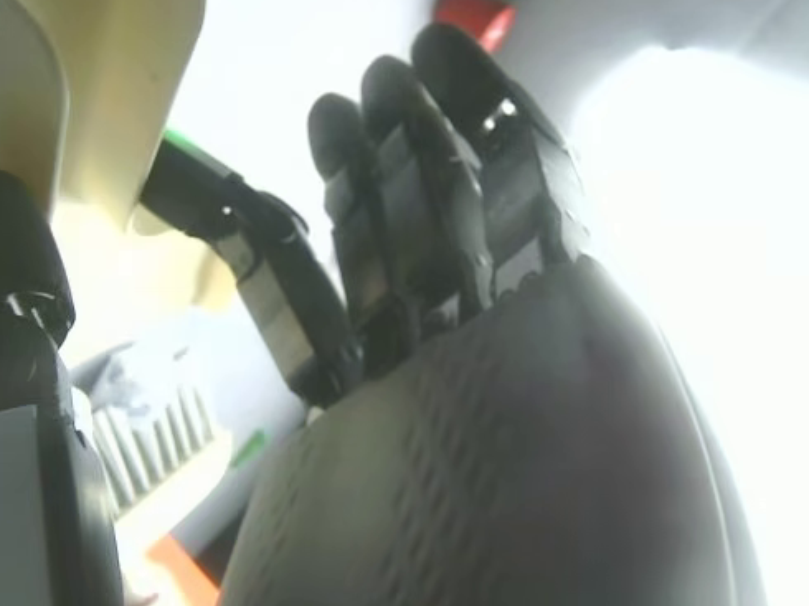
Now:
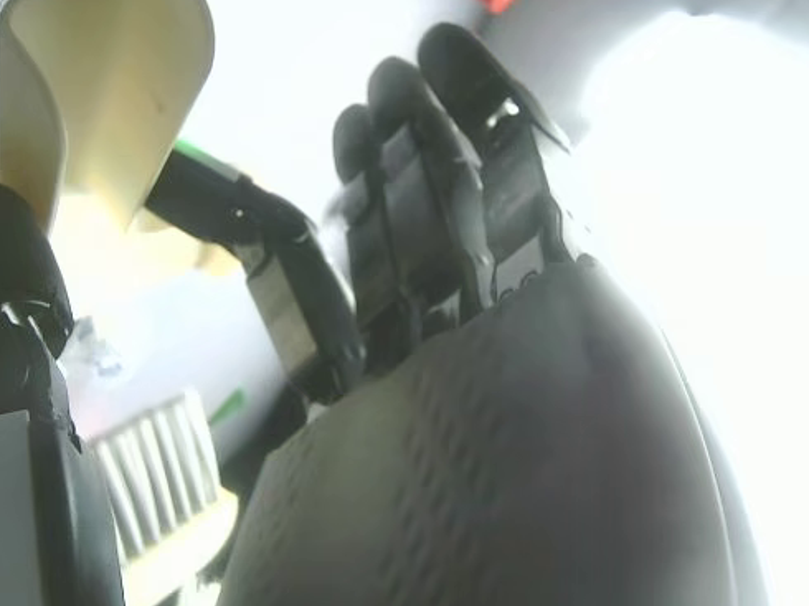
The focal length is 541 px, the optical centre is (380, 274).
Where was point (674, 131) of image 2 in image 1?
[664, 157]
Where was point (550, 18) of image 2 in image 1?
[535, 58]
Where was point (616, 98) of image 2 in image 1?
[605, 129]
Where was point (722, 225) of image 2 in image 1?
[720, 244]
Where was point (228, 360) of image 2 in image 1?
[246, 402]
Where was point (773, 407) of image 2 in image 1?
[791, 419]
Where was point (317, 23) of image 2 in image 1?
[311, 90]
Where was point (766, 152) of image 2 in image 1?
[756, 173]
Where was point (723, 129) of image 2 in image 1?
[712, 153]
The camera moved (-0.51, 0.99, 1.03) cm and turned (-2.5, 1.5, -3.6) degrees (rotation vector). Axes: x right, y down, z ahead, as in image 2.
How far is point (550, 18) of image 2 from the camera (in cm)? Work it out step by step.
Same point in image 1: (535, 58)
Lens distortion: small
With the camera's turn undone = (535, 58) rotated by (2.5, -1.5, 3.6) degrees = (537, 42)
Shift in y = 42 - 18 = 24 px
Pixels from centre = 42 - 274 = -232 px
Depth = (focal length * move down - pixels from centre * move ahead) / shift = (541 * 0.99 - (-232) * 1.03) / 24 = (535.59 - (-238.96)) / 24 = 774.55 / 24 = 32.3 cm
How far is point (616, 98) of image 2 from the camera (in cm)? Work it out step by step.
Same point in image 1: (605, 129)
Lens distortion: small
With the camera's turn undone = (605, 129) rotated by (2.5, -1.5, 3.6) degrees = (601, 119)
Shift in y = 119 - 98 = 21 px
Pixels from centre = 119 - 274 = -155 px
Depth = (focal length * move down - pixels from centre * move ahead) / shift = (541 * 0.99 - (-155) * 1.03) / 21 = (535.59 - (-159.65)) / 21 = 695.24 / 21 = 33.1 cm
